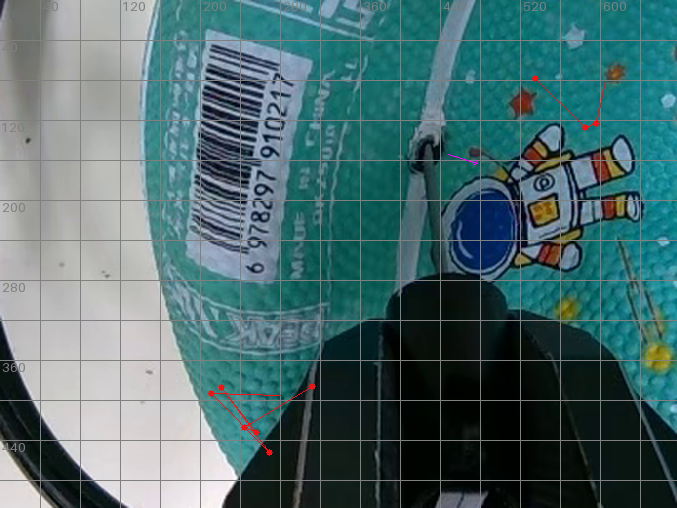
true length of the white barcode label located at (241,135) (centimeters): 3.3
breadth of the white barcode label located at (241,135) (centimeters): 1.3
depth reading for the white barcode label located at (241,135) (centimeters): 10.1
